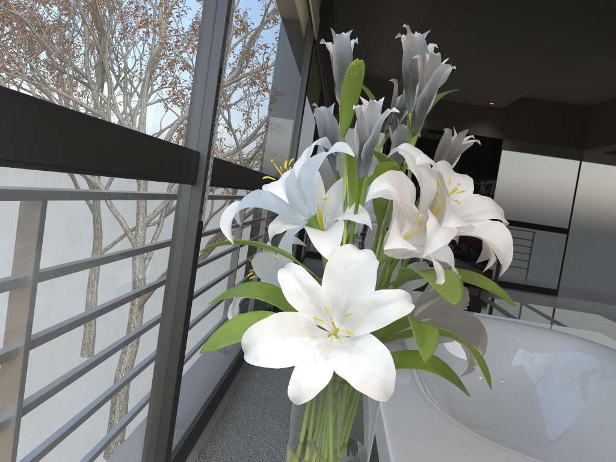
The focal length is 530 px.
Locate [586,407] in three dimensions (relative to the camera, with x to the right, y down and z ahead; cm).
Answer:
(125, 82, 239)

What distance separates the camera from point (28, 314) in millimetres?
3338

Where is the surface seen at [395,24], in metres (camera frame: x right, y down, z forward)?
(0.66, -1.52, 4.03)

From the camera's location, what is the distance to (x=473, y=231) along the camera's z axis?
2.47ft

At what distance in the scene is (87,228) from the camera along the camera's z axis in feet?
6.04

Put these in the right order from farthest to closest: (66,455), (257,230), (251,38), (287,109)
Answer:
1. (251,38)
2. (287,109)
3. (257,230)
4. (66,455)

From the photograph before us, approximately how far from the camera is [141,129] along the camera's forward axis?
29.5ft

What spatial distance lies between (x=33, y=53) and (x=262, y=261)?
12249 mm

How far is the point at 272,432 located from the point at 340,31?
300cm

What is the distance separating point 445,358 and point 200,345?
132cm

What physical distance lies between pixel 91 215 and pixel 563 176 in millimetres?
3462

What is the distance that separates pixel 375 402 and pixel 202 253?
22.9ft

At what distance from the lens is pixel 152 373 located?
168 centimetres

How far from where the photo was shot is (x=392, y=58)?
13.3 feet

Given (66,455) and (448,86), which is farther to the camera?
(448,86)

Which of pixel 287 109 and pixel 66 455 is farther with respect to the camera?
pixel 287 109

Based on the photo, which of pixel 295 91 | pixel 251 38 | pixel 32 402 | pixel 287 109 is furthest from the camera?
pixel 251 38

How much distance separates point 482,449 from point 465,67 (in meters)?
3.39

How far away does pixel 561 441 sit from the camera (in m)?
2.37

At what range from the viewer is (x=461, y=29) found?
401cm

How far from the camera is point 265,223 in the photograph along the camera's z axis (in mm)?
4805

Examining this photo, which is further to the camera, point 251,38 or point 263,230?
point 251,38

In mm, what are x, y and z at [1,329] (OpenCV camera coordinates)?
(-1007, 341, 1752)
